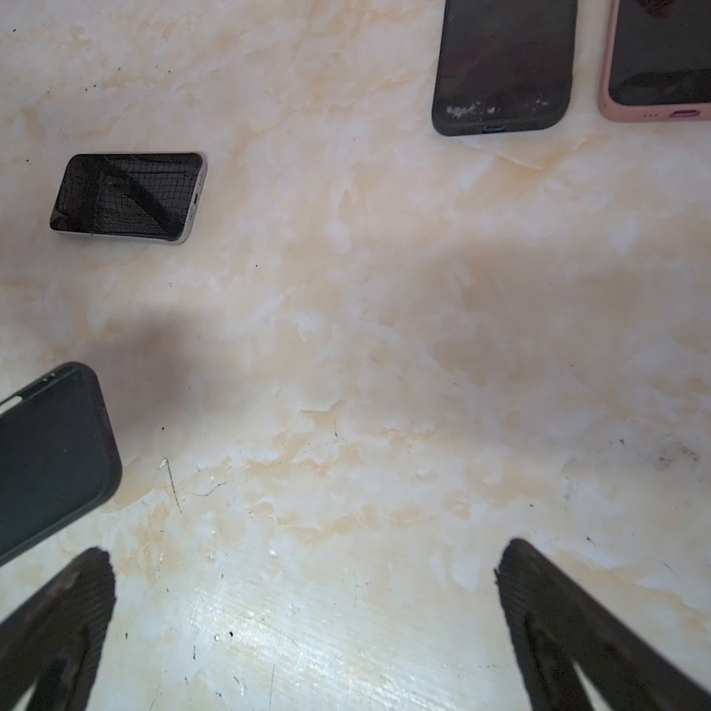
Query: If I draw an arrow from the gripper to the phone, does it point right or left? Answer in JSON.
Result: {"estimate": "left"}
Query: Would turning the camera left swing it toward or away from the pink case seen at x=697, y=55? Answer in JSON.
Result: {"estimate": "away from"}
Query: Which way should the phone slide to reach the farther side edge of the photo, left or right? Answer in JSON.
Result: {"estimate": "right"}
